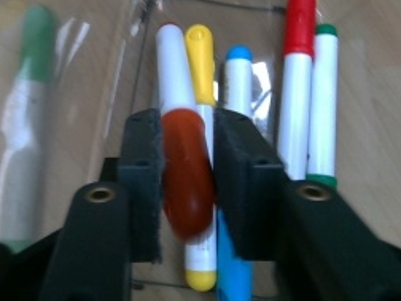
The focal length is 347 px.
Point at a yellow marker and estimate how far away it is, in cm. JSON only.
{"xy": [199, 57], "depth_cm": 18.3}
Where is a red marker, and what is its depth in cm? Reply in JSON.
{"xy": [299, 66], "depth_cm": 18.8}
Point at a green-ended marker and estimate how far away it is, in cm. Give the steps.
Position in the image: (323, 105)
Opposite edges: (310, 105), (335, 106)
Size in pixels = sqrt((335 - 310)^2 + (106 - 105)^2) = 25 px
Physical size: about 1.4 cm
Depth = focal length * physical size / size in pixels = 347 * 1.4 / 25 = 19.4 cm
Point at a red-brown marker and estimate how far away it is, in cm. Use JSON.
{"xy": [185, 153], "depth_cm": 9.7}
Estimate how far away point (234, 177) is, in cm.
7.8
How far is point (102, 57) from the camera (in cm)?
20.4
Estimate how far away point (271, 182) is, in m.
0.073
